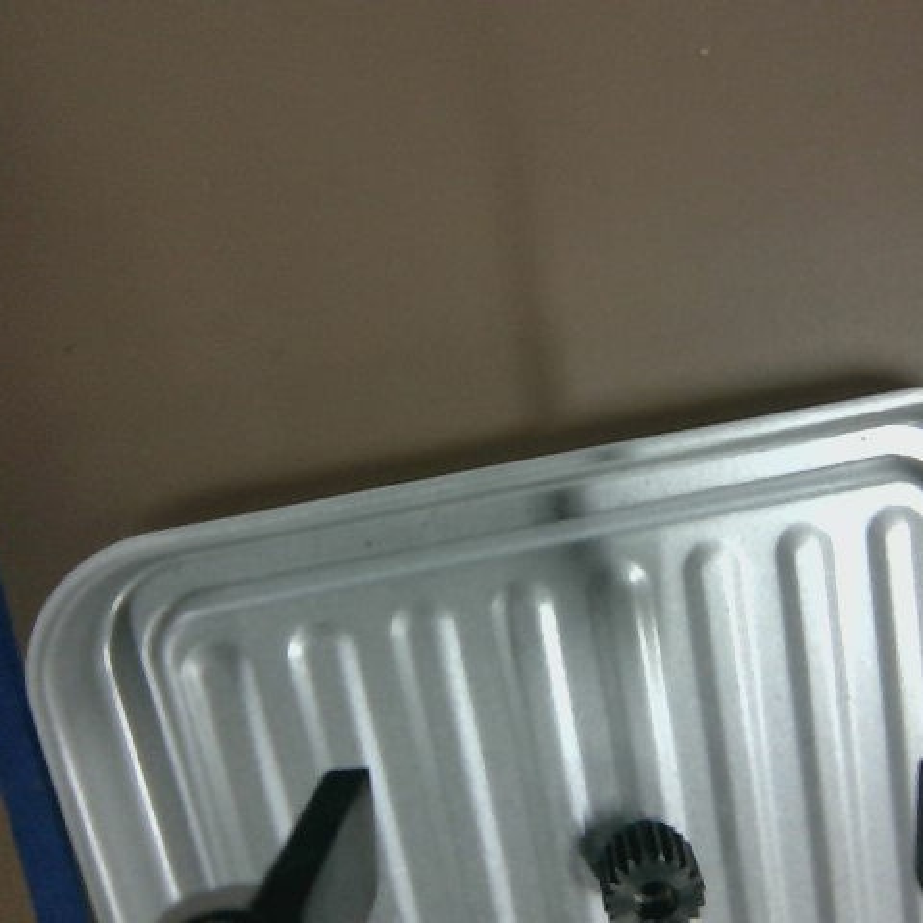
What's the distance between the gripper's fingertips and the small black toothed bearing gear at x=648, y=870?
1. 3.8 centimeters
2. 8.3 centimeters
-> 1
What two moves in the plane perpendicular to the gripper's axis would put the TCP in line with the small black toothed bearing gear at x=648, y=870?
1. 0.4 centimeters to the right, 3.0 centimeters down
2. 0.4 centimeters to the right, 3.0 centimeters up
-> 1
